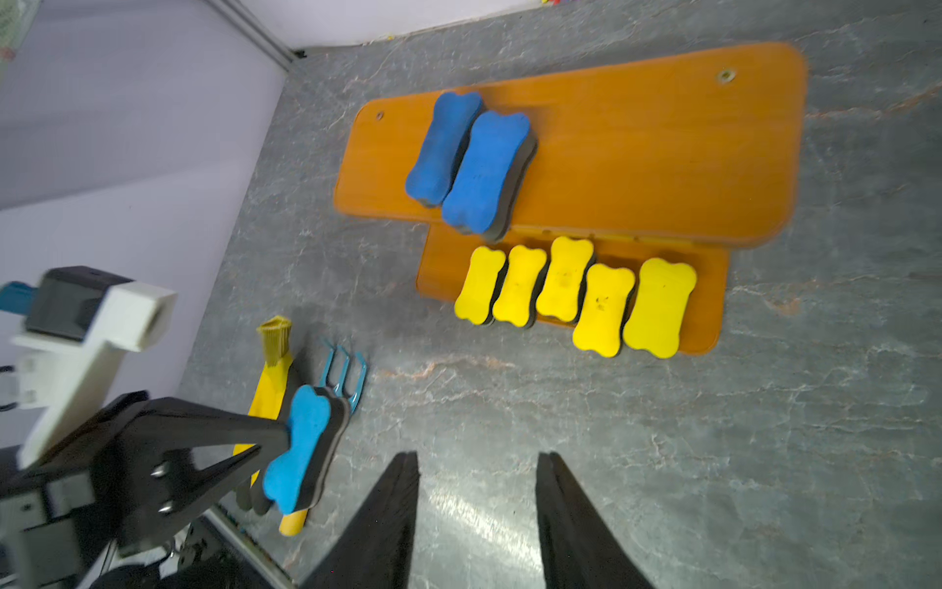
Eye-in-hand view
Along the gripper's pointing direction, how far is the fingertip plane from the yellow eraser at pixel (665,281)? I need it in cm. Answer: About 17.6 cm.
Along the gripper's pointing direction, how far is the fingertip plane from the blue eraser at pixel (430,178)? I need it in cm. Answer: About 15.1 cm.
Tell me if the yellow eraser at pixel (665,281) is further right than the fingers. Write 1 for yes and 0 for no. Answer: 1
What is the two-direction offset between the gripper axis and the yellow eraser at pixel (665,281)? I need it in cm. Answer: It's 15.1 cm right and 2.6 cm down.
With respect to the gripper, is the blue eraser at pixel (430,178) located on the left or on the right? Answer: The answer is left.
